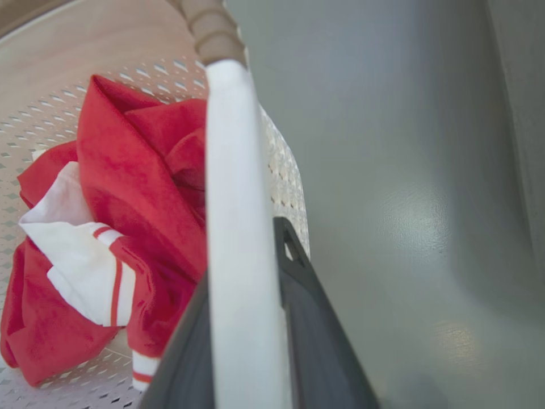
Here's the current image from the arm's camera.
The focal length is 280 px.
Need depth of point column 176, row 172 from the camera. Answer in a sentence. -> Point column 176, row 172 appears at a camera distance of 14.7 cm.
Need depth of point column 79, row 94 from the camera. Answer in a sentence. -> Point column 79, row 94 appears at a camera distance of 16.0 cm.
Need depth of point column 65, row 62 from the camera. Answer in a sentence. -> Point column 65, row 62 appears at a camera distance of 13.2 cm.
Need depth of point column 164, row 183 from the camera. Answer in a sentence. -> Point column 164, row 183 appears at a camera distance of 14.4 cm.
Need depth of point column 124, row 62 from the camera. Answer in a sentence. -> Point column 124, row 62 appears at a camera distance of 13.7 cm.
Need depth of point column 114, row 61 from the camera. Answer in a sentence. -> Point column 114, row 61 appears at a camera distance of 13.5 cm.
